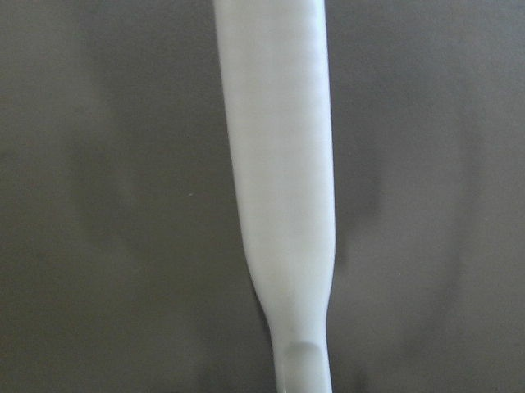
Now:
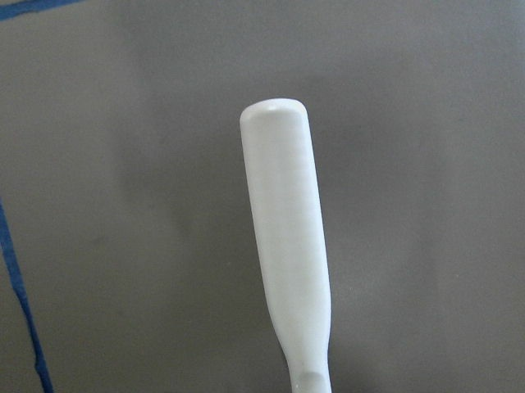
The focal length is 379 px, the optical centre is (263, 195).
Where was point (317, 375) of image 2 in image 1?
[313, 347]
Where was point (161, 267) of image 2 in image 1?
[96, 197]
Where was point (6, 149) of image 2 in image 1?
out of view
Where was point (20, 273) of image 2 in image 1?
out of view
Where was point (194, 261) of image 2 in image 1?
[143, 190]
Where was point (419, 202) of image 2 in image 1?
[450, 120]
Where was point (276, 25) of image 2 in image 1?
out of view
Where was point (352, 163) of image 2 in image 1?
[367, 60]
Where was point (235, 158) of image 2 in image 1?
[203, 43]
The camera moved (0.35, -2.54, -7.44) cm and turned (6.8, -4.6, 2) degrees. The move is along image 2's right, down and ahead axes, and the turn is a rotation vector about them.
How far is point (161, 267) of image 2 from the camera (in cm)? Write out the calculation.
In image 1: (96, 197)
Lens distortion: small
Without the rotation = (96, 197) rotated by (-6.8, 4.6, -2) degrees = (131, 247)
Disparity in x = 131 - 161 = -30 px
Pixels from centre = 131 - 263 = -132 px
Depth = (focal length × move right - pixels from centre × move ahead) / disparity = (379 × 0.35 - (-132) × (-7.44)) / (-30) = (132.65 - 982.08) / (-30) = -849.43 / (-30) = 28.3 cm
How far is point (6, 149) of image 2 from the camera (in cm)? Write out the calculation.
In image 1: out of view, so can't triangulate
Depth by eye ≈ 27.9 cm
